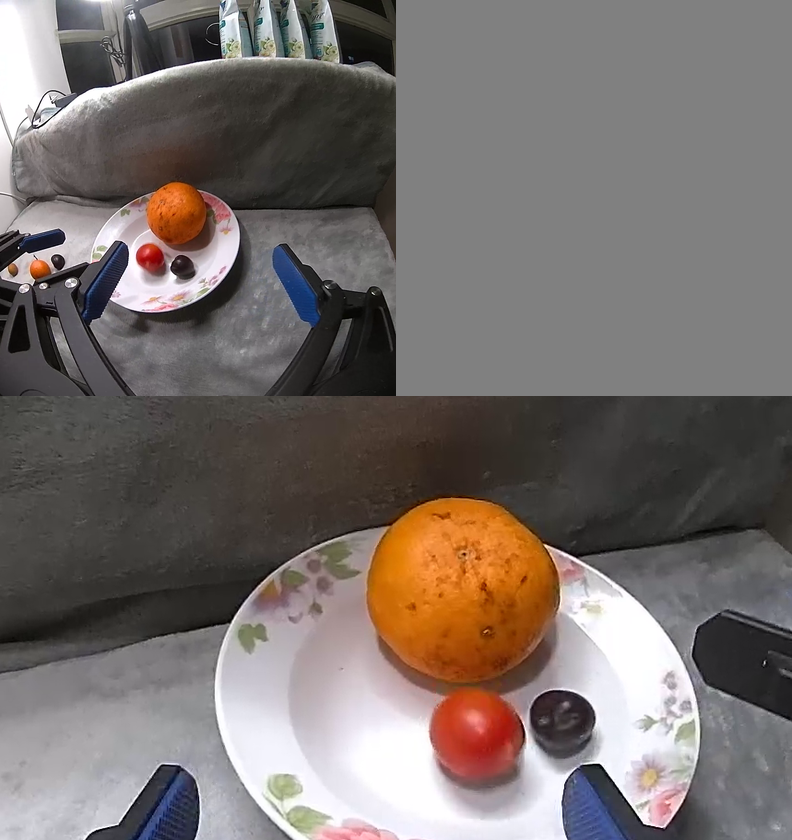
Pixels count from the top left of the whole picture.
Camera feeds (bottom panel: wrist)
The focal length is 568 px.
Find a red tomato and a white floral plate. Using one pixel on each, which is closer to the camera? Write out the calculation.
Red tomato: pixel (477, 733), depth ≈ 17.9 cm
White floral plate: pixel (299, 708), depth ≈ 20.3 cm
Comparison: 17.9 < 20.3
Closer to the camera: red tomato
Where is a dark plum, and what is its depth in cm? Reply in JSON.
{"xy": [564, 718], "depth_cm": 19.7}
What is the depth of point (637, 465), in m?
0.277
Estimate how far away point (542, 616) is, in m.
0.206
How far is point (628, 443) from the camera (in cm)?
26.6
